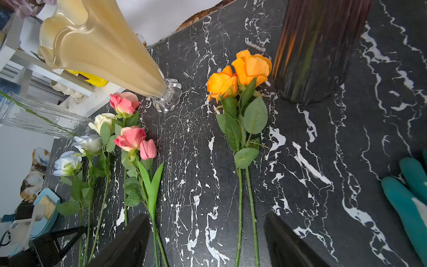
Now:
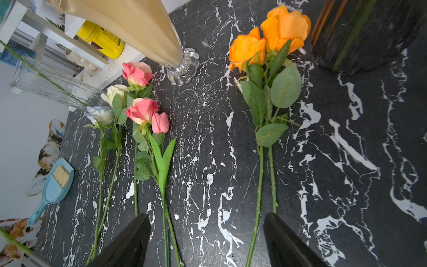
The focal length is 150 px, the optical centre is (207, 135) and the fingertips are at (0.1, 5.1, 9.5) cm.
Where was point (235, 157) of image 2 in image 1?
[218, 179]
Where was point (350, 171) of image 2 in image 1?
[311, 186]
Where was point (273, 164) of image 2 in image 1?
[250, 184]
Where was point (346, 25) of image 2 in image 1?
[295, 66]
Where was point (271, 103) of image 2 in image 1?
[245, 130]
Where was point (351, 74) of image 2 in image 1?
[305, 104]
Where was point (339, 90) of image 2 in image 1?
[298, 117]
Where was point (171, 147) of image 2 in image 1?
[159, 172]
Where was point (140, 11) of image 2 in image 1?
[125, 59]
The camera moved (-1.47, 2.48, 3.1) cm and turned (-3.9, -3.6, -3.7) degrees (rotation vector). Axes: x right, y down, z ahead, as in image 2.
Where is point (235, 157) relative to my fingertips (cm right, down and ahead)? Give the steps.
Match in image 1: (218, 179)
Lens distortion: small, but non-square pixels can throw off triangulation
Estimated depth ≈ 26.5 cm
Right of the camera ≈ 5.0 cm
Down from the camera ≈ 3.7 cm
From the fingertips = (right, down, depth) - fingertips = (5.0, 3.7, 26.5) - (0.1, 5.1, 9.5) = (4.9, -1.4, 17.0) cm
Would the fingertips close on that exact spot? no
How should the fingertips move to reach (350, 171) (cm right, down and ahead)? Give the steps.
Match in image 1: (311, 186)
Lens distortion: small
Without the rotation = (311, 186) rotated by (3.9, 3.6, 3.7) degrees = (320, 184)
Parallax in x = 320 - 350 = -30 px
Pixels from centre = 320 - 207 = 113 px
Depth = (focal length × move right - pixels from centre × move ahead) / parallax = (150 × (-1.47) - 113 × 3.1) / (-30) = (-220.5 - 350.3) / (-30) = -570.8 / (-30) = 19.0 cm
Right of the camera ≈ 18.3 cm
Down from the camera ≈ 4.3 cm
From the fingertips = (right, down, depth) - fingertips = (18.3, 4.3, 19.0) - (0.1, 5.1, 9.5) = (18.2, -0.8, 9.5) cm
Would the fingertips close on that exact spot? no
